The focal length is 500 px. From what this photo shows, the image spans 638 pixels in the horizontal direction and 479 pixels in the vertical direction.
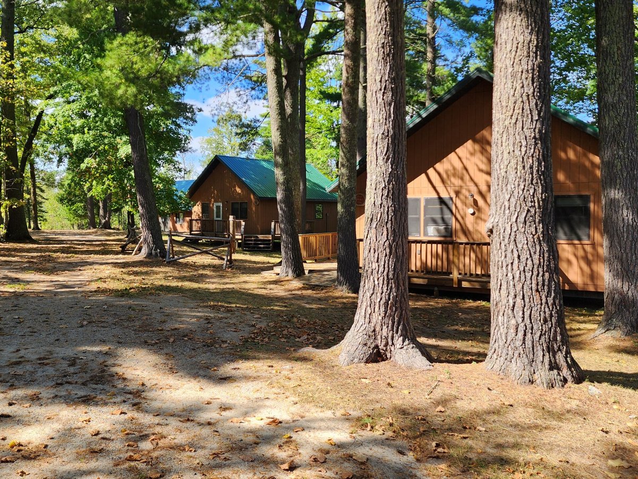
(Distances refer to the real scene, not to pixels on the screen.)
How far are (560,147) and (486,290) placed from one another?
388 cm

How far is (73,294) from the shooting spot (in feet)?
33.2

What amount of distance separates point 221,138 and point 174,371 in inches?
2553

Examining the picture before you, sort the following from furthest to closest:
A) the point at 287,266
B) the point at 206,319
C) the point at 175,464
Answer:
the point at 287,266, the point at 206,319, the point at 175,464

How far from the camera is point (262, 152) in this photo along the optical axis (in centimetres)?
5503

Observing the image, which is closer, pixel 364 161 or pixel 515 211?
pixel 515 211

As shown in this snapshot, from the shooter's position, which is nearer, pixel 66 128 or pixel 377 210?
pixel 377 210

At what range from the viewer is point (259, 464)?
12.5 ft

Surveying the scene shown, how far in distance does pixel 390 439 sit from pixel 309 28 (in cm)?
1414

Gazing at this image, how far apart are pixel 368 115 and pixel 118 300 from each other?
6.37 m

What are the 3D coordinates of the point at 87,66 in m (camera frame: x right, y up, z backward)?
(-9.86, 7.39, -20.82)

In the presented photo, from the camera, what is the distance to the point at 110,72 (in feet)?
40.5

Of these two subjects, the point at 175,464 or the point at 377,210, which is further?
the point at 377,210

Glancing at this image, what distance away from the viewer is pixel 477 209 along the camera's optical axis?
43.3 ft

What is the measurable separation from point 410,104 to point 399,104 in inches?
819

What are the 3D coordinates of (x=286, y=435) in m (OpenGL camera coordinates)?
(-0.28, -1.70, -4.31)

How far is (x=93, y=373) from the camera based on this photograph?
18.5ft

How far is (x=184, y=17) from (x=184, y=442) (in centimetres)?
1126

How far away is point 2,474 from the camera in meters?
3.41

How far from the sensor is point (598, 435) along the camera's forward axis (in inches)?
185

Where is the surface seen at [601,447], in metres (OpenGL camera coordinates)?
(2.47, -1.83, -4.49)

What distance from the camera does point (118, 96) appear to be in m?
12.5

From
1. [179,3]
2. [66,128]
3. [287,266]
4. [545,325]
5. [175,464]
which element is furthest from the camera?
[66,128]
